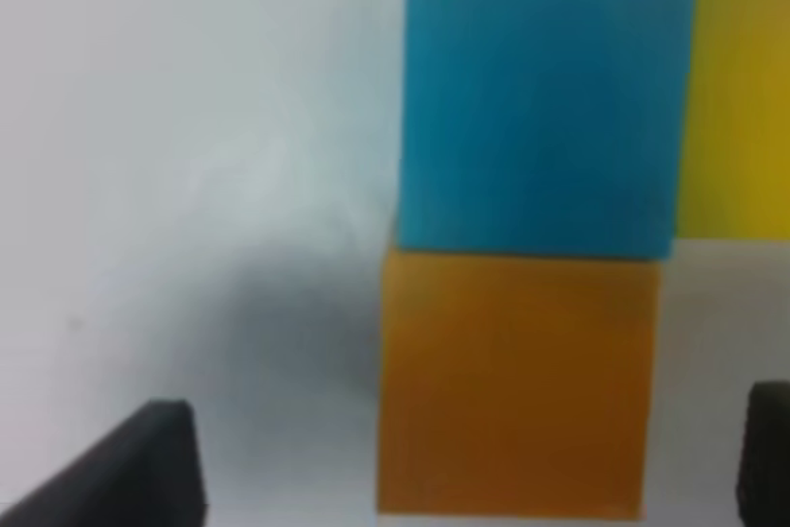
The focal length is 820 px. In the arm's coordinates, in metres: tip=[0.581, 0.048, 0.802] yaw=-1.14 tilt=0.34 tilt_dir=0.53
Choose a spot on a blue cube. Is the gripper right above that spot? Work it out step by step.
Blue cube: pixel (541, 109)
Going straight down, the gripper lands at: (451, 429)
Offset right in the image ≈ 0.011 m
Offset up in the image ≈ 0.046 m
Image right, in the arm's axes = (cos(yaw), sin(yaw)) = (cos(-1.14), sin(-1.14)) = (0.418, -0.909)
Image up, in the arm's axes = (-sin(yaw), cos(yaw)) = (0.909, 0.418)
Move = offset right * image right + offset up * image up = 0.011 * (0.418, -0.909) + 0.046 * (0.909, 0.418) = (0.046, 0.009) m
New position = tip + move = (0.581, 0.048) + (0.046, 0.009) = (0.627, 0.057) m
Length of the move = sqrt(0.046^2 + 0.009^2) = 0.047 m
Lined up (within 0.02 m)? 0.047 >= 0.02, so no
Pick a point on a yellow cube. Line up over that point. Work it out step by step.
Yellow cube: pixel (774, 95)
Going straight down, the gripper lands at: (451, 429)
Offset right in the image ≈ 0.048 m
Offset up in the image ≈ 0.050 m
Image right, in the arm's axes = (cos(yaw), sin(yaw)) = (cos(-1.14), sin(-1.14)) = (0.418, -0.909)
Image up, in the arm's axes = (-sin(yaw), cos(yaw)) = (0.909, 0.418)
Move = offset right * image right + offset up * image up = 0.048 * (0.418, -0.909) + 0.050 * (0.909, 0.418) = (0.066, -0.023) m
New position = tip + move = (0.581, 0.048) + (0.066, -0.023) = (0.647, 0.025) m
Length of the move = sqrt(0.066^2 + (-0.023)^2) = 0.070 m
Lined up before the move (within 0.02 m)? 0.070 >= 0.02, so no
